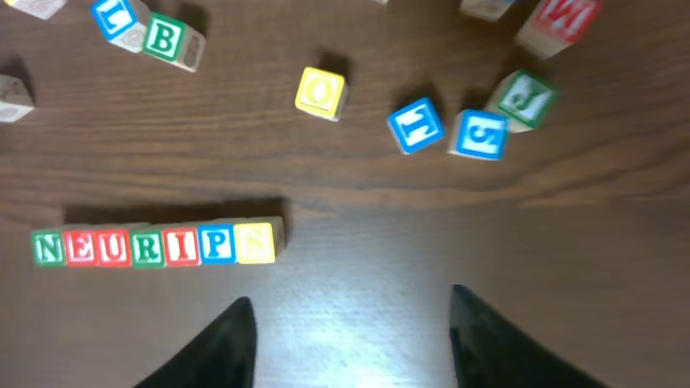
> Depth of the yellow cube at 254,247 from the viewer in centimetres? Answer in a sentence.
The camera's distance to the yellow cube at 254,247 comes out to 26.7 centimeters.
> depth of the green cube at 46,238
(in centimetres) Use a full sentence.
In camera coordinates, the green cube at 46,238 has a depth of 29.0 centimeters.
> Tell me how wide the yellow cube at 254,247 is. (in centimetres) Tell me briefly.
In reality, the yellow cube at 254,247 is 2.9 centimeters wide.
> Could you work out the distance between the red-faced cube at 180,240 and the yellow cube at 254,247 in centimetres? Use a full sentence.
A straight line from the red-faced cube at 180,240 to the yellow cube at 254,247 would be 6.1 centimeters long.
